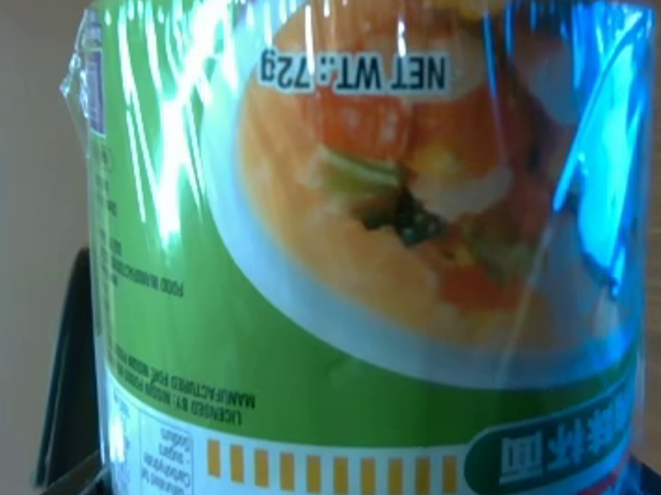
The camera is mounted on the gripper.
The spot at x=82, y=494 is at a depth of 3.0 inches.
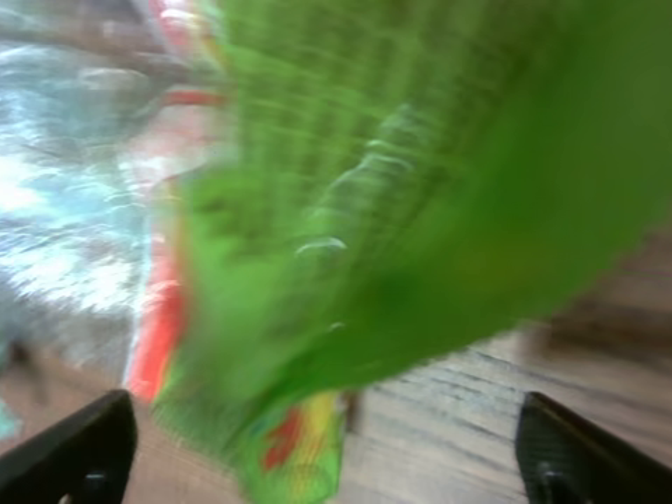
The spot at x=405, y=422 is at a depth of 4.9 inches.
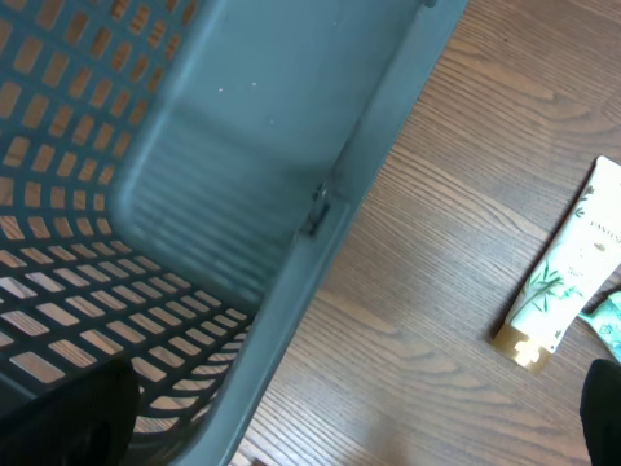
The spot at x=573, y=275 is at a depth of 14.1 inches.
